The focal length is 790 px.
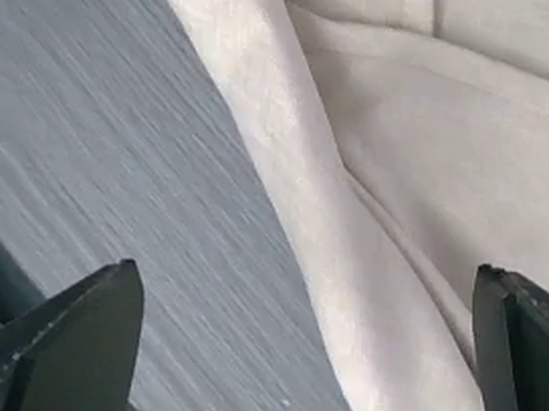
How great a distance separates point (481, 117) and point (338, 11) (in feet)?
0.19

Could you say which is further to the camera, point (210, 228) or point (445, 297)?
point (210, 228)

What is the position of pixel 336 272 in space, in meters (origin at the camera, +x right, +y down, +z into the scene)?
(0.019, 0.020, 0.237)

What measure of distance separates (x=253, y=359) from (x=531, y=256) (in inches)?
4.33

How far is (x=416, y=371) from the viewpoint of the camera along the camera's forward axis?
0.25 metres

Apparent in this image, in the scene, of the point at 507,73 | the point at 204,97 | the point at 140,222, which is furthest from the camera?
the point at 140,222

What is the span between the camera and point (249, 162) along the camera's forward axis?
0.904ft

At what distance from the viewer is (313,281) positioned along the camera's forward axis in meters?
0.24

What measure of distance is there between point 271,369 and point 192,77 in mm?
110

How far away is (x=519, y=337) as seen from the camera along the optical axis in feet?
0.40

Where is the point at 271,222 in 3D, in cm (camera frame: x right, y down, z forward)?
(-0.1, 0.6, 27.9)

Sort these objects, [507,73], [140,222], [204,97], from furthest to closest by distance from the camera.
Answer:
[140,222] > [204,97] > [507,73]

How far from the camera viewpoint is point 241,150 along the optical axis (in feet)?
0.90

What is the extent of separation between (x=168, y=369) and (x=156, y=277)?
3.8 cm

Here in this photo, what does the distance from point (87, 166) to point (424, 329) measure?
13.8 centimetres

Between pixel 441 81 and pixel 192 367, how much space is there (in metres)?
0.14

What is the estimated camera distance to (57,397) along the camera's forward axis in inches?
4.21

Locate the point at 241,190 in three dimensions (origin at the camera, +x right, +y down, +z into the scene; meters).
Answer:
(-0.011, -0.005, 0.280)

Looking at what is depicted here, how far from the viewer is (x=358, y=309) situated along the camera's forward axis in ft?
0.78

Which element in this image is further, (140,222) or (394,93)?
(140,222)

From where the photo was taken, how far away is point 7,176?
313 millimetres

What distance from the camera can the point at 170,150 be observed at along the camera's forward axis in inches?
11.22
